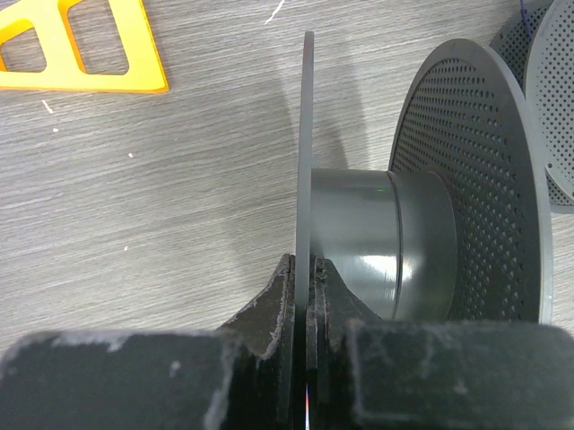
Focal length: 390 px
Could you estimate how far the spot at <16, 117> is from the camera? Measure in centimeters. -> 29.9 cm
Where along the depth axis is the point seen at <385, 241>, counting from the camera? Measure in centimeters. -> 15.6 cm
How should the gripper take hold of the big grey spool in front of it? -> Grip it firmly by the rim of one flange and lift it slowly so it doesn't roll.
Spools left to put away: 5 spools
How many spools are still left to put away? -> There are 5 spools left to put away.
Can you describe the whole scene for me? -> A dark gripper reaches in from the bottom of the view over a greyish wooden surface, next to a large grey spool with perforated round flanges. Part of another grey perforated round object is at the upper right, and a yellow-orange piece with cut-out openings is at the upper left. A few small white bits are scattered on the surface.
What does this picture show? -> It shows a dark gripper at a large grey spool with perforated flanges on a wooden surface, with a yellow-orange piece and another grey perforated object near the edges.
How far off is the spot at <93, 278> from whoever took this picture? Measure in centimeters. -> 31.4 cm
